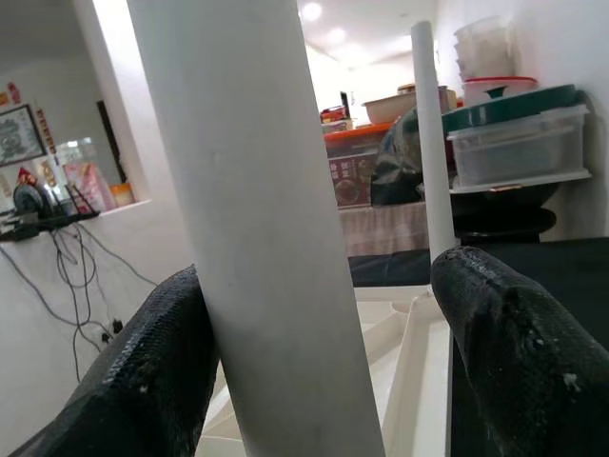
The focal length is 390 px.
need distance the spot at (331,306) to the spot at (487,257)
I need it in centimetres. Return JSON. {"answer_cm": 3.9}
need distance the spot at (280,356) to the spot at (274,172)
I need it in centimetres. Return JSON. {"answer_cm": 3.6}
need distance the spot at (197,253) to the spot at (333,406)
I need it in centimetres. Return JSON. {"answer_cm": 4.2}
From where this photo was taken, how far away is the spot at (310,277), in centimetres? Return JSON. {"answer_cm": 7.5}
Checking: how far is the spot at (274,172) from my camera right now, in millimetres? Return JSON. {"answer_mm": 71}
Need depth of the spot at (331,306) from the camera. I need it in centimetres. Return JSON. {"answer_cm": 7.8}
